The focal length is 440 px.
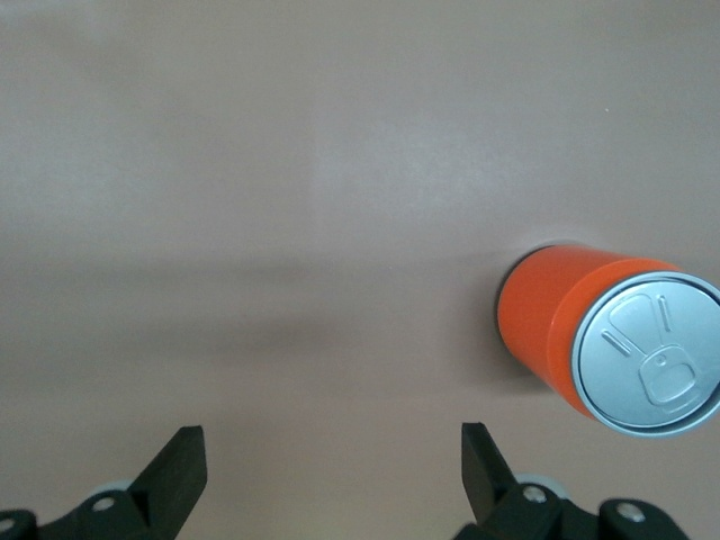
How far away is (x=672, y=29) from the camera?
22.11 inches

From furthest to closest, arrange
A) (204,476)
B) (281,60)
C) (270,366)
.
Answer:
(270,366) → (281,60) → (204,476)

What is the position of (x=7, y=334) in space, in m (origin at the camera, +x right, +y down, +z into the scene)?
(-0.506, 0.090, 0.614)

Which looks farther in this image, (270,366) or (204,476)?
(270,366)

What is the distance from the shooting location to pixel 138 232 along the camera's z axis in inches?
23.48

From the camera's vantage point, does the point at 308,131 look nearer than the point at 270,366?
Yes

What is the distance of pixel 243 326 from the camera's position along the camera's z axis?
2.021ft

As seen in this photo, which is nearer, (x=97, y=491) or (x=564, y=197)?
(x=564, y=197)

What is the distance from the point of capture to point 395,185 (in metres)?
0.589

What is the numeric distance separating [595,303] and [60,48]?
0.709 metres

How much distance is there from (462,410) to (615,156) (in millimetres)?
411

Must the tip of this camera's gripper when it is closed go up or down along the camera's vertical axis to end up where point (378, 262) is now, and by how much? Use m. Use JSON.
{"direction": "up", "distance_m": 0.072}

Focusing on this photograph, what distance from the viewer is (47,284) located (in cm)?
60.5

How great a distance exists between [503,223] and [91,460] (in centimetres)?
69.2

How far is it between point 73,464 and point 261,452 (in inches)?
11.05

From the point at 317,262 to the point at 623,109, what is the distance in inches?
18.07

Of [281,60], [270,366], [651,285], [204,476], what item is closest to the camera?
[204,476]

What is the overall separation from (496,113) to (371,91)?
16.8 cm

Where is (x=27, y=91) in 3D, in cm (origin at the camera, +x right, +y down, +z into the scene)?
(-44.2, -23.8, 56.9)

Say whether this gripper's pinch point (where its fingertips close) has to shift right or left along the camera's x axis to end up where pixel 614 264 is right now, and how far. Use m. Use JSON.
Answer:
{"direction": "right", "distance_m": 0.264}

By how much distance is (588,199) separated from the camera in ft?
1.942

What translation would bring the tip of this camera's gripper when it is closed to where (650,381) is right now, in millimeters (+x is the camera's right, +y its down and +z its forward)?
(289, 47, 252)

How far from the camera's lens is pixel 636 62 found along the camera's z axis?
56.7cm

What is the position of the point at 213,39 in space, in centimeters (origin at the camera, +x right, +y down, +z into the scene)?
(-19.5, -30.2, 56.2)

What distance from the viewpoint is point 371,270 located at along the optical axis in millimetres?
605

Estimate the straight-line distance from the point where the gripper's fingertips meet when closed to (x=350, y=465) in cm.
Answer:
53.4

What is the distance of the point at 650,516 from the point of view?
0.315 feet
